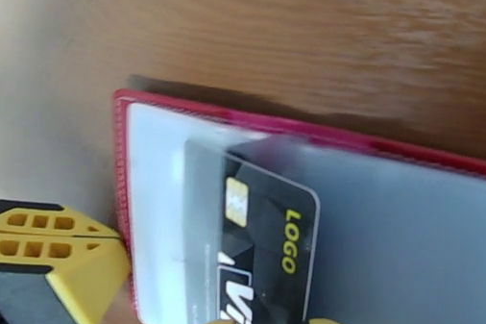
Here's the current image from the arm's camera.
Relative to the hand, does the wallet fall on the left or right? right
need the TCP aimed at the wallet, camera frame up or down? up
